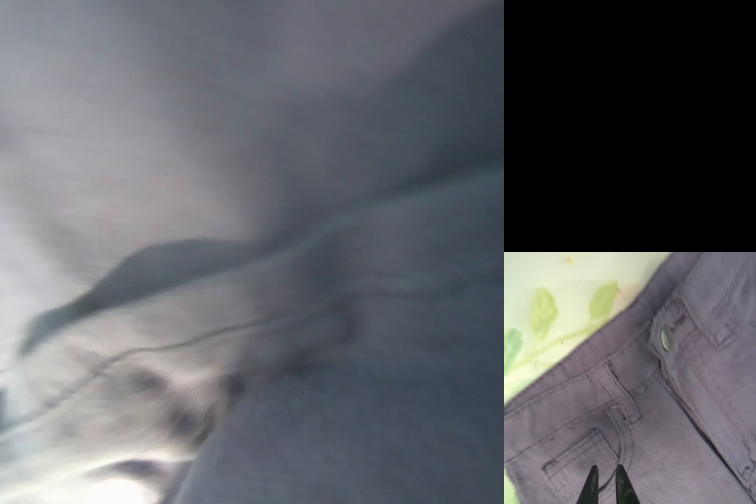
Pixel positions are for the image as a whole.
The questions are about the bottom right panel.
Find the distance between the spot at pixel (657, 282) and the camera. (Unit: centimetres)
Roughly 13.7 cm.
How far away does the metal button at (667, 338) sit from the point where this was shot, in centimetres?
Its depth is about 11.4 cm.
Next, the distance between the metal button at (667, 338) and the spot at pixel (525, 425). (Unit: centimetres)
Estimated: 12.8 cm.
